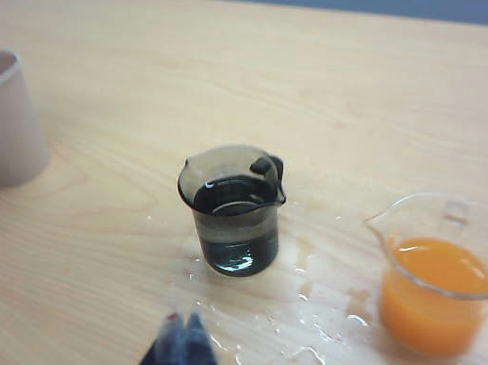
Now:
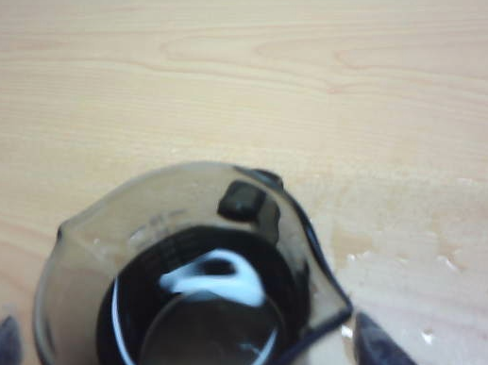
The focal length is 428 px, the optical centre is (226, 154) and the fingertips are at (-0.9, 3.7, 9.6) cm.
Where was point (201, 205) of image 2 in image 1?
[243, 164]
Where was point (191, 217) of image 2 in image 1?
[238, 168]
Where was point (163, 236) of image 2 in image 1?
[224, 173]
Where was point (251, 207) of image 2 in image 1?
[263, 169]
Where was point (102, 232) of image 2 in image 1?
[202, 166]
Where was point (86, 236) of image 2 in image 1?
[196, 166]
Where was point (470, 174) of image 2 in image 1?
[392, 184]
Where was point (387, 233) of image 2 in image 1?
[336, 203]
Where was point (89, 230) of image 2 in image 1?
[197, 164]
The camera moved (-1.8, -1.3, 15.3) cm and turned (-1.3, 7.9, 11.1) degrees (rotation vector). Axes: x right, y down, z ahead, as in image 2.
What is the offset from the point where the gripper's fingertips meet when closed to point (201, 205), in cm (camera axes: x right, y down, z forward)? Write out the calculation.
In image 1: (243, 164)
Lens distortion: small
Without the rotation = (243, 164) rotated by (1.3, -7.9, -11.1) degrees = (185, 157)
Parallax in y = 157 - 205 = -48 px
Pixels from centre = 157 - 154 = 3 px
Depth = (focal length * move down - pixels from centre * move ahead) / parallax = (428 * (-1.3) - 3 * 15.3) / (-48) = (-556.4 - 45.9) / (-48) = -602.3 / (-48) = 12.5 cm
Right of the camera = (x - centre x) * depth / focal length = (201 - 226) * 12.5 / 428 = -0.7 cm
Down from the camera = (y - centre y) * depth / focal length = (205 - 154) * 12.5 / 428 = 1.5 cm
Offset = (right, down, depth) - fingertips = (-0.7, 1.5, 12.5) - (-0.9, 3.7, 9.6) = (0.2, -2.2, 2.9) cm
Between the fingers? no
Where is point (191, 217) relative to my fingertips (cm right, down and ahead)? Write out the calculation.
In image 1: (238, 168)
Lens distortion: small
Without the rotation = (238, 168) rotated by (1.3, -7.9, -11.1) degrees = (181, 162)
Parallax in y = 162 - 217 = -55 px
Pixels from centre = 162 - 154 = 8 px
Depth = (focal length * move down - pixels from centre * move ahead) / parallax = (428 * (-1.3) - 8 * 15.3) / (-55) = (-556.4 - 122.4) / (-55) = -678.8 / (-55) = 12.3 cm
Right of the camera = (x - centre x) * depth / focal length = (191 - 226) * 12.3 / 428 = -1.0 cm
Down from the camera = (y - centre y) * depth / focal length = (217 - 154) * 12.3 / 428 = 1.8 cm
Offset = (right, down, depth) - fingertips = (-1.0, 1.8, 12.3) - (-0.9, 3.7, 9.6) = (-0.1, -1.9, 2.7) cm
Between the fingers? no
